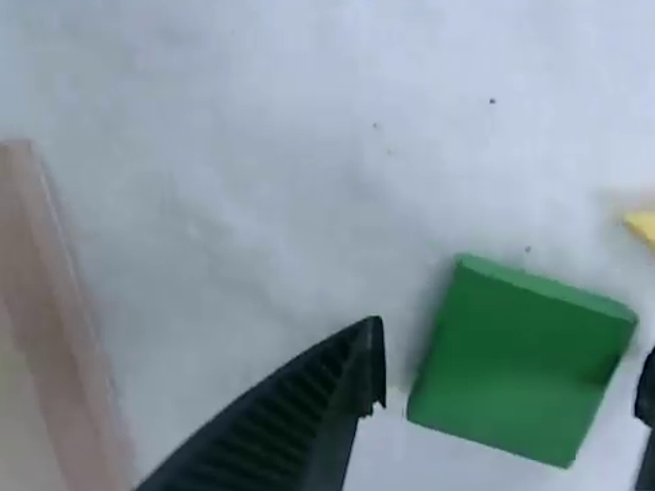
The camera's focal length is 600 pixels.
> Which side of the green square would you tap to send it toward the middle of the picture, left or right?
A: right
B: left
A
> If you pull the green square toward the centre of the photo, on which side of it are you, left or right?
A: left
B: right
A
